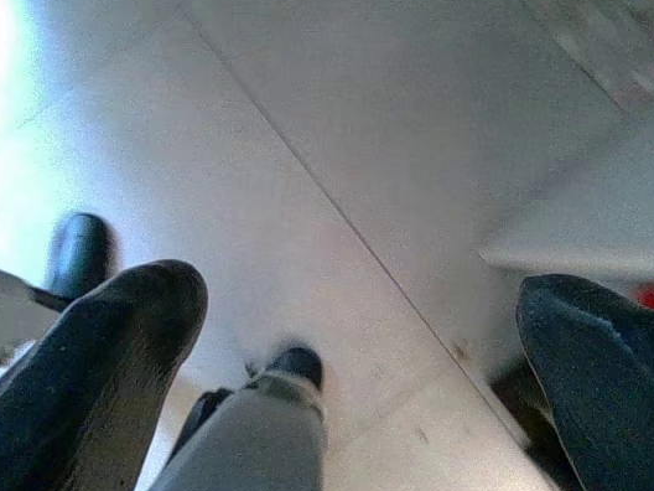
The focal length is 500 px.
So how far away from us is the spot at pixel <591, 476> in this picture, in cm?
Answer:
Somewhere near 8.1 cm.
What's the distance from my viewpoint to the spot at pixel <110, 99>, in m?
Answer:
Around 0.616 m.
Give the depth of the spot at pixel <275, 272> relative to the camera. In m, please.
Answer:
Its depth is about 0.628 m.
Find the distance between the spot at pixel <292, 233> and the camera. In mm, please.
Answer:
Estimated at 627 mm.
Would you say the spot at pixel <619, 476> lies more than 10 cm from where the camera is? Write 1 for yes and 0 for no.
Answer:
0
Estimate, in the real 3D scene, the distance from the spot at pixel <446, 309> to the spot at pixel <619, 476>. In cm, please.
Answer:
Estimated: 57.4 cm.
